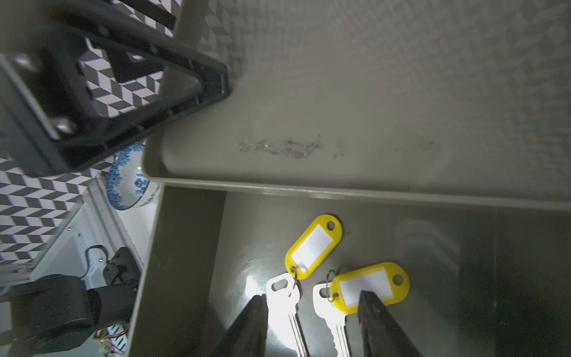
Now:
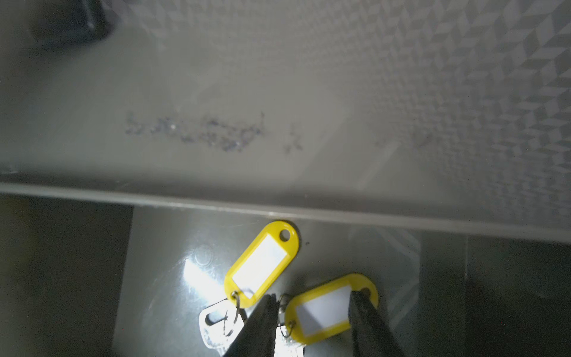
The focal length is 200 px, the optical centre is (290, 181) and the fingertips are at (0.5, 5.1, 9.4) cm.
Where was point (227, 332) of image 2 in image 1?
[287, 294]
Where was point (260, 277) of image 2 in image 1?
[312, 257]
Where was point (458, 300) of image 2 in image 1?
[486, 291]
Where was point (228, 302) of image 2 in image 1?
[288, 274]
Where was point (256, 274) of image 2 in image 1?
[309, 255]
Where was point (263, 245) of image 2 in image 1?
[314, 232]
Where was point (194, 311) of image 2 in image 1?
[263, 280]
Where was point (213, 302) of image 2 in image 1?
[276, 274]
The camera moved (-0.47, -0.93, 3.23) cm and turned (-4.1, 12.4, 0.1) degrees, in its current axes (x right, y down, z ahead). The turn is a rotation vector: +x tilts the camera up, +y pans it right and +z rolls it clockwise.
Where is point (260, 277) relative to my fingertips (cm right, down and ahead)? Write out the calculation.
Same point in image 1: (312, 257)
Lens distortion: small
Corrected for the turn = (312, 257) rotated by (4.1, -12.4, -0.1) degrees = (269, 241)
Shift in y = 241 - 277 = -36 px
Pixels from centre = 241 - 181 = 60 px
Depth = (focal length * move down - pixels from centre * move ahead) / shift = (200 * (-0.93) - 60 * 3.23) / (-36) = (-186 - 193.8) / (-36) = -379.8 / (-36) = 10.6 cm
Right of the camera ≈ -1.6 cm
Down from the camera ≈ 4.7 cm
From the fingertips = (right, down, depth) - fingertips = (-1.6, 4.7, 10.6) - (0.5, 5.1, 9.4) = (-2.1, -0.4, 1.2) cm
Between the fingers? maybe
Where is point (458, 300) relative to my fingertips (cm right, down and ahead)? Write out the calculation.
Same point in image 1: (486, 291)
Lens distortion: small
Corrected for the turn = (486, 291) rotated by (4.1, -12.4, -0.1) degrees = (411, 258)
Shift in x = 411 - 458 = -47 px
Pixels from centre = 411 - 290 = 121 px
Depth = (focal length * move right - pixels from centre * move ahead) / shift = (200 * (-0.47) - 121 * 3.23) / (-47) = (-94 - 390.83) / (-47) = -484.83 / (-47) = 10.3 cm
Right of the camera ≈ 8.7 cm
Down from the camera ≈ 5.7 cm
From the fingertips = (right, down, depth) - fingertips = (8.7, 5.7, 10.3) - (0.5, 5.1, 9.4) = (8.2, 0.6, 0.9) cm
Between the fingers? no
